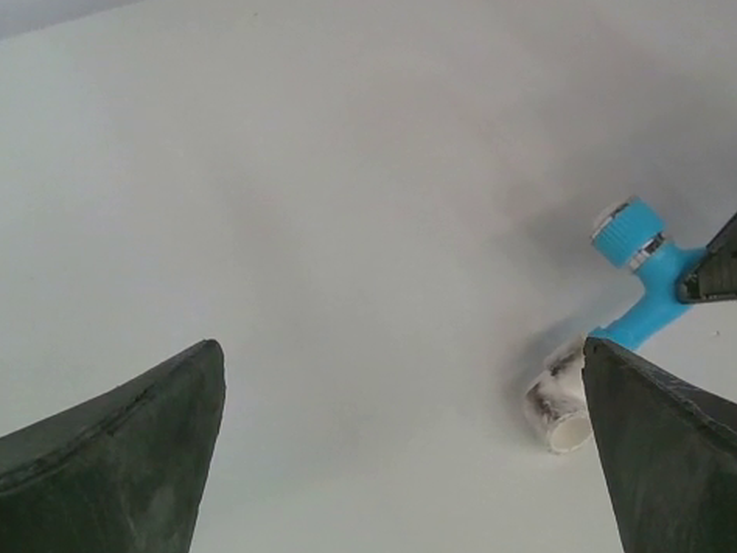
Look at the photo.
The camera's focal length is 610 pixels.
So how far away from us is the fitting at (563, 398) in this picture? No need to be exact. Tell me briefly.
About 34 cm.
So how far away from us is the faucet at (642, 274) in this picture? No need to be exact. Tell me briefly.
About 32 cm.
So how far away from us is pixel (499, 277) in this picture? No need to be exact. Tell me briefly.
About 41 cm.
So how far away from us is pixel (594, 483) in this picture? No need to be exact. Tell me briefly.
About 34 cm.
